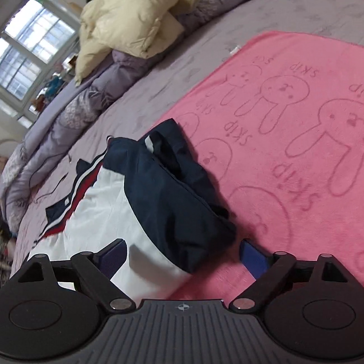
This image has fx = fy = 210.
What's the range from the camera to the cream padded coat near <123, 30> (mm)? Reply in plain English.
Along the camera's viewing axis, the cream padded coat near <123, 30> is 500 mm out.

I'd like the distance from the camera to the rolled lilac quilt near <66, 111>. (in mm) Reply in plain English.
The picture puts the rolled lilac quilt near <66, 111> at a depth of 692 mm.

how far between the cream padded coat near <123, 30> and the pink blanket near <319, 139>
(in mm) Reply in plain English.
A straight line from the cream padded coat near <123, 30> to the pink blanket near <319, 139> would be 626 mm long.

Range to the pink blanket near <319, 139> (mm)? Reply in plain English.
The range from the camera to the pink blanket near <319, 139> is 142 mm.

Where along the depth axis is pixel <232, 321>, counting from the camera (mm)? Reply in plain English.
The estimated depth of pixel <232, 321> from the camera is 48 mm.

